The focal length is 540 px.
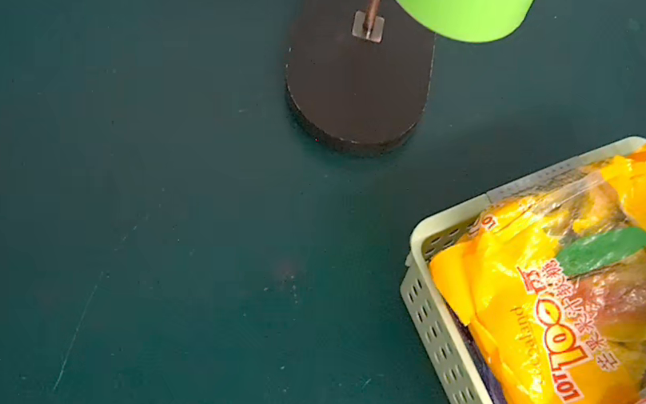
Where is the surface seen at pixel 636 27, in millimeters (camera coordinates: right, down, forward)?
(315, -161, 529)

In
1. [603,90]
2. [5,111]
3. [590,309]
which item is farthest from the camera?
[603,90]

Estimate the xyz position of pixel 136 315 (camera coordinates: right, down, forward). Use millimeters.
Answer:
(-125, 74, 376)

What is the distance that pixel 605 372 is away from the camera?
0.895 ft

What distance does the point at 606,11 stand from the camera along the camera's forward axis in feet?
1.749

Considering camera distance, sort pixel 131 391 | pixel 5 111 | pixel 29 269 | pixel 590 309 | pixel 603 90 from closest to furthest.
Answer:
1. pixel 590 309
2. pixel 131 391
3. pixel 29 269
4. pixel 5 111
5. pixel 603 90

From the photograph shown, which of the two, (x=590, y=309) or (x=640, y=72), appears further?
(x=640, y=72)

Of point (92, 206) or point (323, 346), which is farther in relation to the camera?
point (92, 206)

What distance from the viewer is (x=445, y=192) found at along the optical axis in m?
0.435

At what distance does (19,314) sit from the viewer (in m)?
0.371

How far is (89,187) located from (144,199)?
0.125 ft

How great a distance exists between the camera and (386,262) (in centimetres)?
40.6

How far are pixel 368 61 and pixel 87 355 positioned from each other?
0.296 m

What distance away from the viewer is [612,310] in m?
0.285

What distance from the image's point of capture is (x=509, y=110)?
47.5 centimetres

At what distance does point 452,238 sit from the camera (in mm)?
341

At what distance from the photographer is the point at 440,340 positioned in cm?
34.2

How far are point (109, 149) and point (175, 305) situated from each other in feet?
0.408

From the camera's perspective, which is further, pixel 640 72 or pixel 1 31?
pixel 640 72

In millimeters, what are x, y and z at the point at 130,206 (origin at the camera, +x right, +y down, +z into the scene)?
(-136, 6, 409)

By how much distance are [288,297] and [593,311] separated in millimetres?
206

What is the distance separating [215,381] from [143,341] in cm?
5.4

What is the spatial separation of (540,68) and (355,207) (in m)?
0.226
